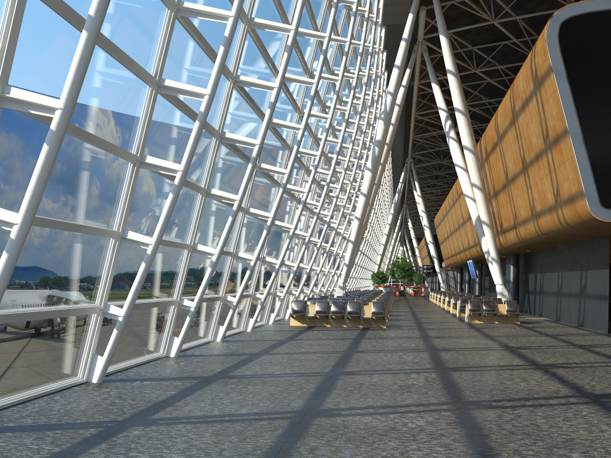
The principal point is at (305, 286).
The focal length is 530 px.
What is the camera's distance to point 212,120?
986cm

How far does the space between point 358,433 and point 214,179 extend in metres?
6.95

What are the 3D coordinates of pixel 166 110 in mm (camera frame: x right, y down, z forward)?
(-2142, -2719, 8121)

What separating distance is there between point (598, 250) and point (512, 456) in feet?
49.0

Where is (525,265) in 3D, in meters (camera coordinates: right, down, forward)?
(11.20, -1.07, 26.73)

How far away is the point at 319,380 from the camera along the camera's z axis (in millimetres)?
8080

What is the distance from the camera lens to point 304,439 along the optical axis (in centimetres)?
503

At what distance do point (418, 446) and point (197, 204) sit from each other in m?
6.89

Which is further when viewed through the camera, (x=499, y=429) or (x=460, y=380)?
(x=460, y=380)

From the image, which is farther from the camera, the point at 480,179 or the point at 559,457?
the point at 480,179

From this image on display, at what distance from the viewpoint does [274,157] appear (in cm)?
1433

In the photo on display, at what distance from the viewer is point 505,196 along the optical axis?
825 inches

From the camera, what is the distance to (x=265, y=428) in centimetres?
540

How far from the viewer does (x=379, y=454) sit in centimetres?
464

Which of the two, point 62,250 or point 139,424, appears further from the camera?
point 62,250

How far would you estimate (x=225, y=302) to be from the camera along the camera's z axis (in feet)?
42.7

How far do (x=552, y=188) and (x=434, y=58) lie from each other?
24600mm

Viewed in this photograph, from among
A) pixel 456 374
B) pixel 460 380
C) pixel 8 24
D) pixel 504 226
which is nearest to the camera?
pixel 8 24

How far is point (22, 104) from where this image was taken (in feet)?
16.1

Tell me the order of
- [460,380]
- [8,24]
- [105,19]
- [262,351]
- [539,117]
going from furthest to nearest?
[539,117] > [262,351] > [460,380] > [105,19] > [8,24]

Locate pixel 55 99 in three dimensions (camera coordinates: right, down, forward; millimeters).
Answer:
(-2296, -1713, 4836)

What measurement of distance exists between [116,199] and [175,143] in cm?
175

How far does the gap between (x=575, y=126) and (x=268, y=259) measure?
28.8ft
